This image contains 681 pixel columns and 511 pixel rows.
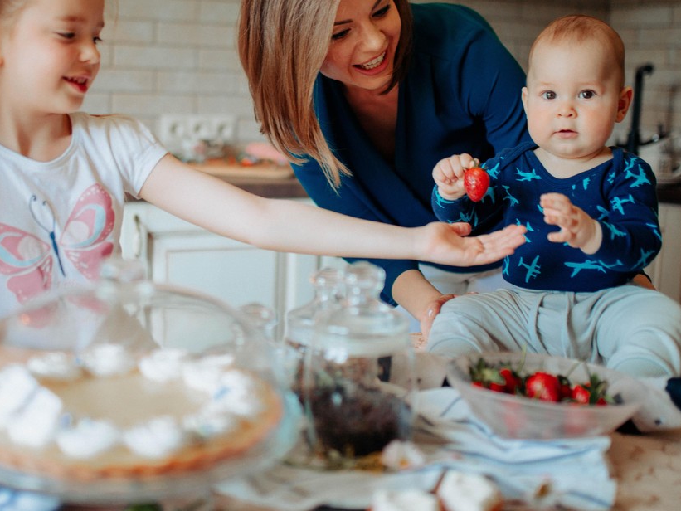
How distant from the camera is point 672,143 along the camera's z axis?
3.30 meters

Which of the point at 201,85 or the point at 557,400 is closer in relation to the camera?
the point at 557,400

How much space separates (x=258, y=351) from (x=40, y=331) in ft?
0.77

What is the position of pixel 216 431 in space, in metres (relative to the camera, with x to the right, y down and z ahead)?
(-0.11, 0.16, 0.78)

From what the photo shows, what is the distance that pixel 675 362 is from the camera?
3.94 feet

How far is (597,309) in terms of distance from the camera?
1426 mm

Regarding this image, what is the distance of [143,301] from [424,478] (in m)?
0.35

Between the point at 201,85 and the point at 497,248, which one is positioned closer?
the point at 497,248

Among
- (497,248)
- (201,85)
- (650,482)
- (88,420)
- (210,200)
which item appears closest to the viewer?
(88,420)

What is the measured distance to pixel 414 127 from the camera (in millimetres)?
1917

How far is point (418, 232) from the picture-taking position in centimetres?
120

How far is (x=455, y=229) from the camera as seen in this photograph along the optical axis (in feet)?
4.07

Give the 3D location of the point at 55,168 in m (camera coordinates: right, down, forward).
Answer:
(-0.44, -0.13, 1.32)

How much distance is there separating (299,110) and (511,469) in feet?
3.30

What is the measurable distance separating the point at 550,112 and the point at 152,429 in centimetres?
100

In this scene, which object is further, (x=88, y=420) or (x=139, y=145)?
(x=139, y=145)

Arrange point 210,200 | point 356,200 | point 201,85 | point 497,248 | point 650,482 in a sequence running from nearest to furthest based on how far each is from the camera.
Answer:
point 650,482
point 497,248
point 210,200
point 356,200
point 201,85

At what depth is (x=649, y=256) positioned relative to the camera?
1.41m

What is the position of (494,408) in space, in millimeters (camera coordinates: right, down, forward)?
(171, 170, 973)

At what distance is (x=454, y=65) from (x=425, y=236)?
80 centimetres

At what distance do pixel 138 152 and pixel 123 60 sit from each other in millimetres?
1782

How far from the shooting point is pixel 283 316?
2972mm

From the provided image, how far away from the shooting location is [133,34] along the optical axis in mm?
3058
